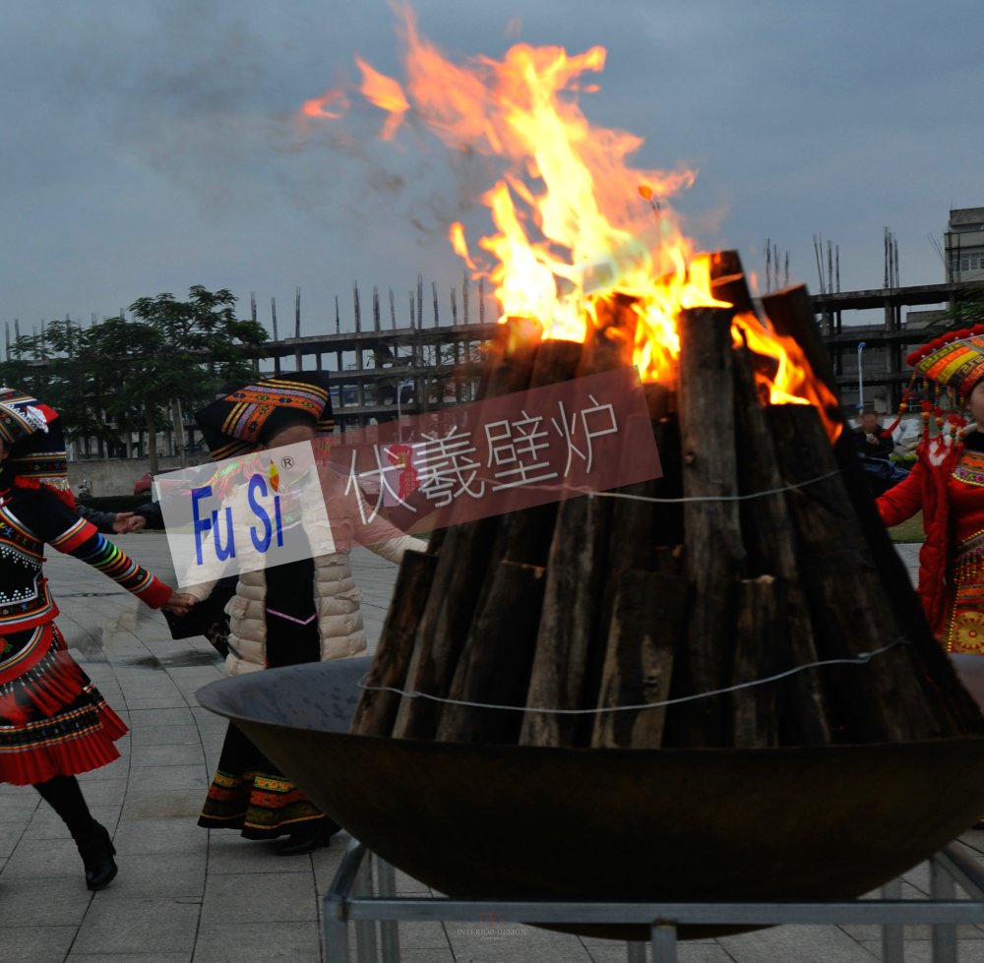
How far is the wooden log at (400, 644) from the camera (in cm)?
233.6
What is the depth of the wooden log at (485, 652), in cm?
211.5
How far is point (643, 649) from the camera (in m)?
1.949
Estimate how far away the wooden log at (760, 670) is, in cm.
195.6
